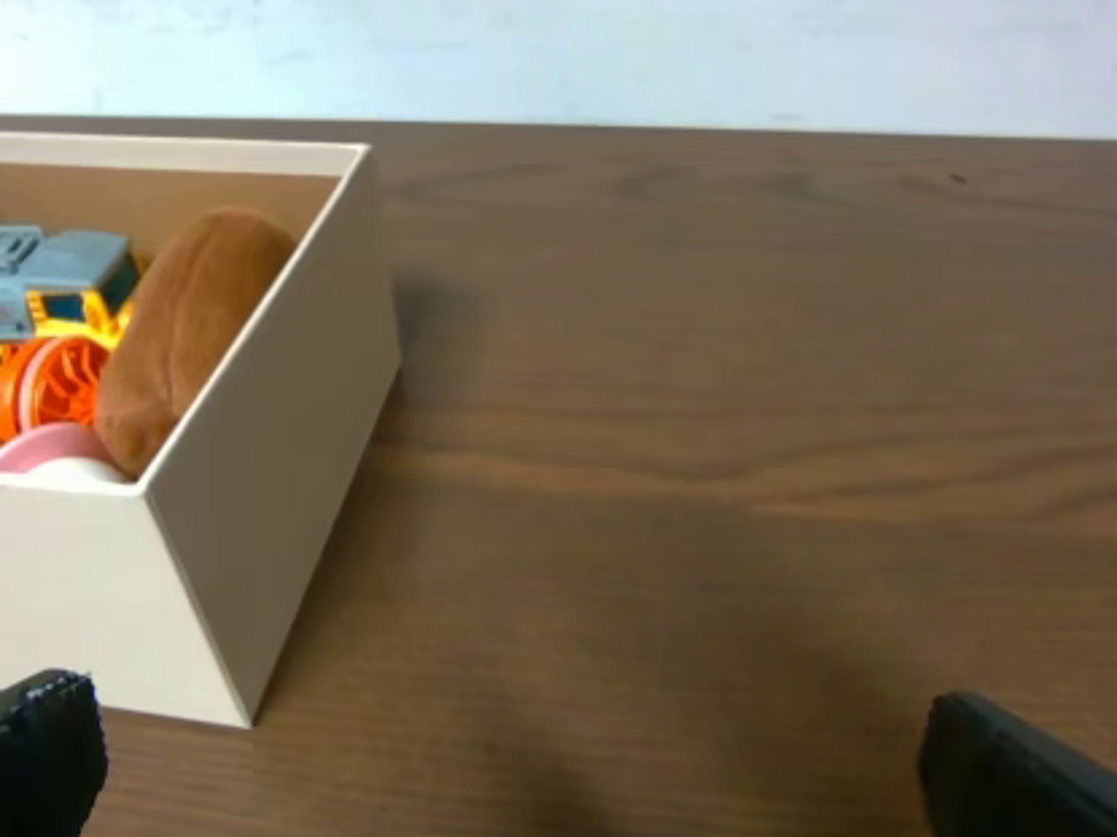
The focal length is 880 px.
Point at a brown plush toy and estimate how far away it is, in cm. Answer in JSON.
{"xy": [216, 270], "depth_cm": 29.4}
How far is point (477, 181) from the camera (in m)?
0.541
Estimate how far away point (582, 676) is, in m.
0.276
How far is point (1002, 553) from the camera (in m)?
0.306
